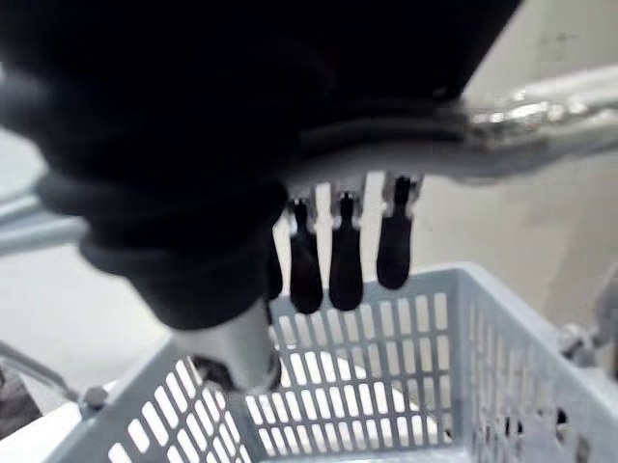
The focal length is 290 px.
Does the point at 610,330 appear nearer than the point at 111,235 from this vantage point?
No

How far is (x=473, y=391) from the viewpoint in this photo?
0.774ft

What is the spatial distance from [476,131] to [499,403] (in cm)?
20.4

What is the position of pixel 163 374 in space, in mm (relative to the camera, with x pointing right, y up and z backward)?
(-102, -98, -216)

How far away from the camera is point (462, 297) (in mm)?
241

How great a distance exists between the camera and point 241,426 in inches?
11.83

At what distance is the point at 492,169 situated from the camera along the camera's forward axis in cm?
7.8

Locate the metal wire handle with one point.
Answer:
[541,101]

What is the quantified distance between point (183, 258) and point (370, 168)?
2.02 inches

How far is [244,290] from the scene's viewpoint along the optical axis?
0.255ft

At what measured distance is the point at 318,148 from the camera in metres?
0.069

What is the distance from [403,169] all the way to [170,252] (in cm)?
6.2

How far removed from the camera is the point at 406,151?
7.4cm

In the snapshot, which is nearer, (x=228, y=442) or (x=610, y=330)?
(x=610, y=330)

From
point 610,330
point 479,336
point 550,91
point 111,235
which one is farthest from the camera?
point 479,336

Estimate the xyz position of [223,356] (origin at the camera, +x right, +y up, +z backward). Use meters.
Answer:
(-0.024, -0.036, -0.091)

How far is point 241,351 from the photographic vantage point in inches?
3.60

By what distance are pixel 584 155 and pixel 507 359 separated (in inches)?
5.73
